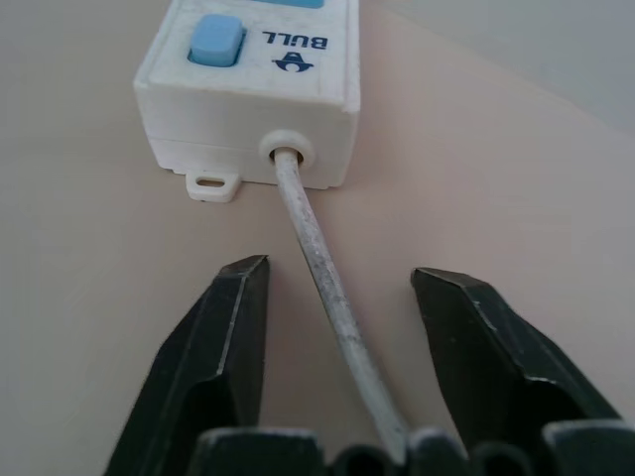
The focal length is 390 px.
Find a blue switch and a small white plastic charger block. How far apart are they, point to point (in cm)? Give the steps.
Blue switch: pixel (216, 39), depth ≈ 10.8 cm
Small white plastic charger block: pixel (216, 121), depth ≈ 11.0 cm
Offset across the image ≈ 2.3 cm
Depth offset = 11.0 - 10.8 = 0.2 cm
Straight-line distance = √(offset across the image² + depth offset²) = √(2.3² + 0.2²) = 2.3 cm
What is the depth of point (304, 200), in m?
0.108
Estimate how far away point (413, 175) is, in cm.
14.1
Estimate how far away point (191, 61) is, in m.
0.108
